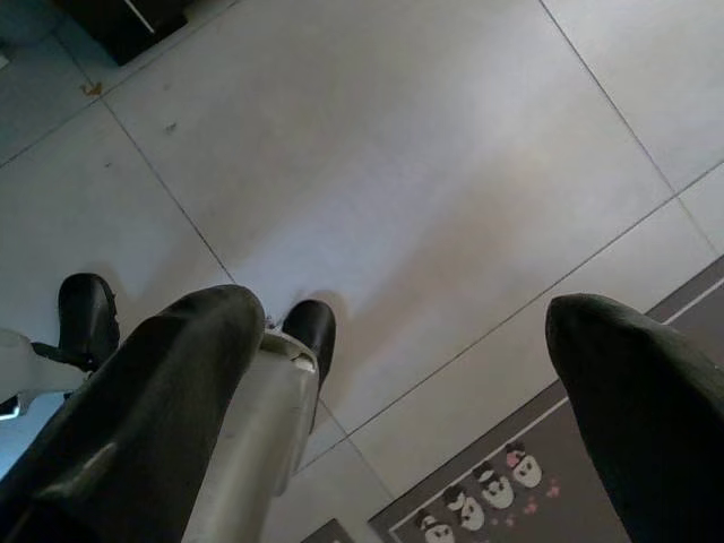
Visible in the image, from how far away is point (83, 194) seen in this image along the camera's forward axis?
2.017 ft

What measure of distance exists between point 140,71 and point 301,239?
311 mm

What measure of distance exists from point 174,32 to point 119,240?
0.29m

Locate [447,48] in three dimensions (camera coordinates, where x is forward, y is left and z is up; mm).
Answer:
(613, -115, 293)

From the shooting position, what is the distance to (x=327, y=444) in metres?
0.63

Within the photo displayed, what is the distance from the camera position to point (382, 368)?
63.2 centimetres

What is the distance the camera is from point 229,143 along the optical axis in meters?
0.61

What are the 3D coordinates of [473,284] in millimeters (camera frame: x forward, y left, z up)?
(625, -152, -25)

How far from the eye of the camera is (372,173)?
617 mm

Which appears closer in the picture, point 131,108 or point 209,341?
point 209,341

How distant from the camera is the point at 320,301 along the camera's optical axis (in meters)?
0.62

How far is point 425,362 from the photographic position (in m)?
0.63

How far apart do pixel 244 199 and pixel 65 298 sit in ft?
0.87

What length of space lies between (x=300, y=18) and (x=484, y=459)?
651mm

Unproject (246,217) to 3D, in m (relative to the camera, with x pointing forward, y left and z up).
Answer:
(0.618, 0.156, 0.065)

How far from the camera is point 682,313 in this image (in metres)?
0.63

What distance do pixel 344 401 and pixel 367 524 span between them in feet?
0.58

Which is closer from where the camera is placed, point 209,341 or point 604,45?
point 209,341

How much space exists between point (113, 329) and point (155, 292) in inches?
2.84

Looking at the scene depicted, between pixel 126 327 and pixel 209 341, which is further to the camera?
pixel 126 327

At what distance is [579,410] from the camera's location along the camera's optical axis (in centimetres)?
9.1
